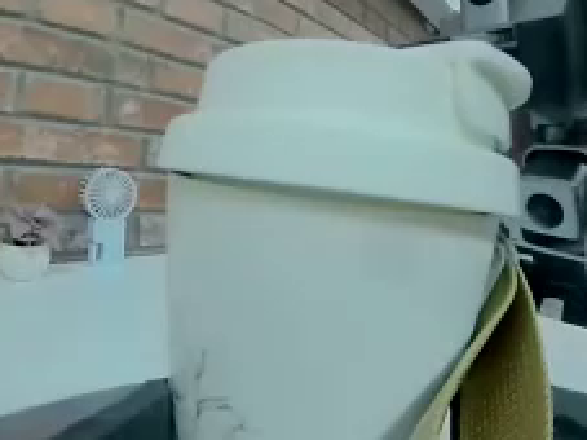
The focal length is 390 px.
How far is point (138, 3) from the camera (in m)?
0.50
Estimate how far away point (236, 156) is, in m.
0.06
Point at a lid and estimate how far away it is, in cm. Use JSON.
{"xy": [324, 115], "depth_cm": 6.1}
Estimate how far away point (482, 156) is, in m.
0.06
